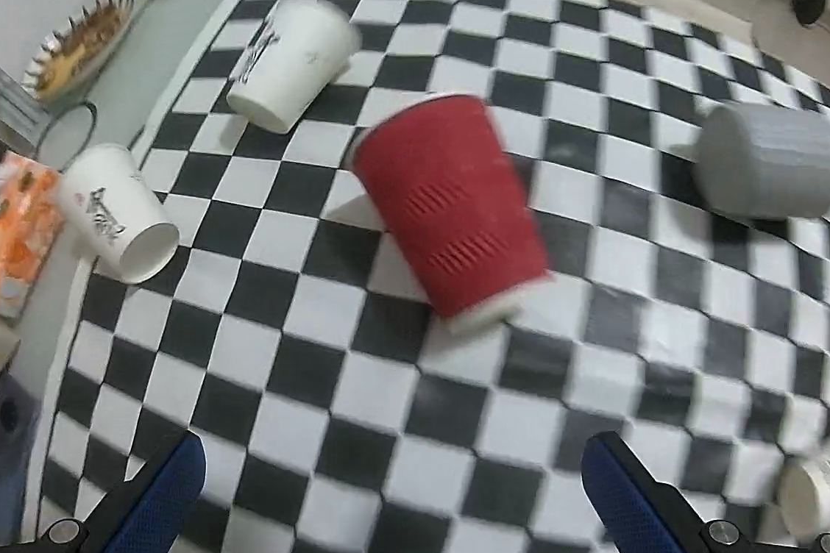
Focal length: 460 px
Query: Tell me how wide the red cup near (442,184) is. Measure in inches. No need to be exact.
Result: In reality, the red cup near (442,184) is 3 in wide.
Query: How long is the red cup near (442,184) in reality (inches)? No need to be exact.
Result: From one end to the other, the red cup near (442,184) is roughly 4 in.
Query: What is the distance between the camera and the red cup near (442,184) (inches)? No need to be exact.
Result: Seen from the camera, the red cup near (442,184) lies at a depth of 8 in.
Query: What depth would a depth sensor at the camera report for the grey container near (765,162) (inches)? No need to be exact.
Result: The grey container near (765,162) lies at roughly 8 in from the camera.
